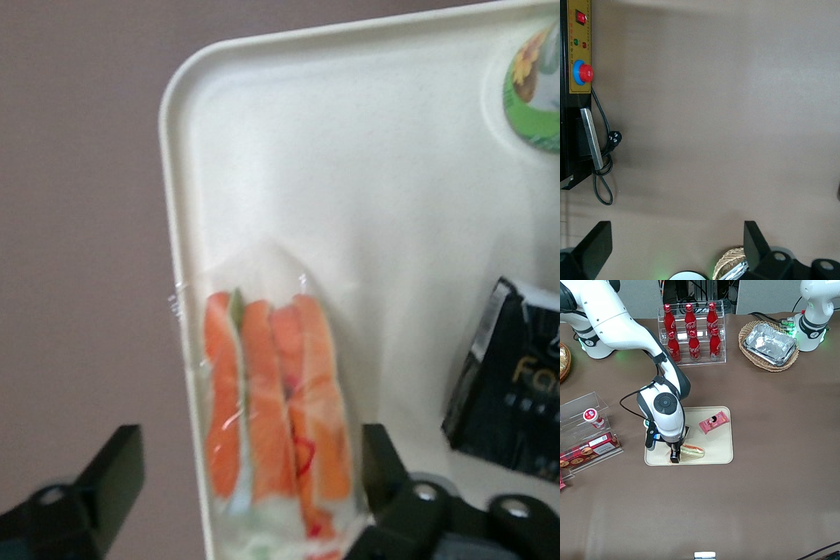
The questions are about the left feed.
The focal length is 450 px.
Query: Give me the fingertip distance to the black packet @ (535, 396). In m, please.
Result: 0.11 metres.
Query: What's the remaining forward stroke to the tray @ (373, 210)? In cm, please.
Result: 5 centimetres.
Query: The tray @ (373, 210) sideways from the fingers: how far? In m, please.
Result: Right 0.05 metres.
